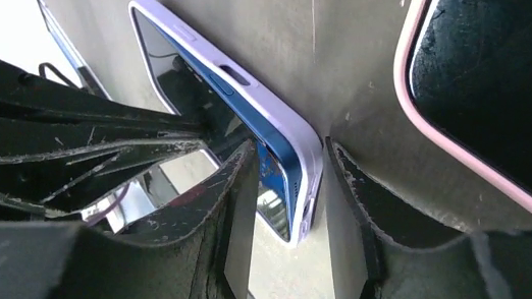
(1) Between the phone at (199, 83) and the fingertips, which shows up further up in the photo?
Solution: the phone at (199, 83)
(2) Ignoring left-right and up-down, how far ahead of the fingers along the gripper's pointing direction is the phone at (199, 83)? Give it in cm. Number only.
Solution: 4.8
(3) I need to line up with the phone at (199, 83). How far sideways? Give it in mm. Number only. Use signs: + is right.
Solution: -46
